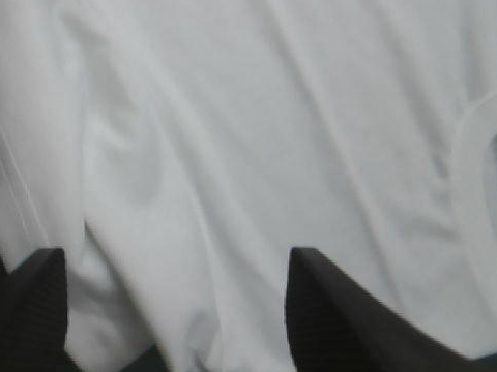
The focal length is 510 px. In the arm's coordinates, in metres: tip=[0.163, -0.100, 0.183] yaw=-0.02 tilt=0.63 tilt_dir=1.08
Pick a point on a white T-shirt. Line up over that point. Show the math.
White T-shirt: at (263, 102)
Where the gripper would land: (100, 267)
Offset right in the image ~ 0.084 m
Offset up in the image ~ 0.081 m
Image right, in the arm's axes = (cos(yaw), sin(yaw)) = (cos(-0.02), sin(-0.02)) = (1.000, -0.020)
Image up, in the arm's axes = (-sin(yaw), cos(yaw)) = (0.020, 1.000)
Move = offset right * image right + offset up * image up = 0.084 * (1.000, -0.020) + 0.081 * (0.020, 1.000) = (0.086, 0.079) m
New position = tip + move = (0.163, -0.100) + (0.086, 0.079) = (0.249, -0.021) m
Distance to move = sqrt(0.086**2 + 0.079**2) = 0.117 m
Lined up already (within 0.02 m)? 0.117 >= 0.02, so no
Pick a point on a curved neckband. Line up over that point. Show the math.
Curved neckband: at (460, 186)
Where the gripper would land: (100, 267)
Offset right in the image ~ 0.206 m
Offset up in the image ~ 0.038 m
Image right, in the arm's axes = (cos(yaw), sin(yaw)) = (cos(-0.02), sin(-0.02)) = (1.000, -0.020)
Image up, in the arm's axes = (-sin(yaw), cos(yaw)) = (0.020, 1.000)
Move = offset right * image right + offset up * image up = 0.206 * (1.000, -0.020) + 0.038 * (0.020, 1.000) = (0.207, 0.034) m
New position = tip + move = (0.163, -0.100) + (0.207, 0.034) = (0.370, -0.066) m
Distance to move = sqrt(0.207**2 + 0.034**2) = 0.210 m
Lined up already (within 0.02 m)? 0.210 >= 0.02, so no
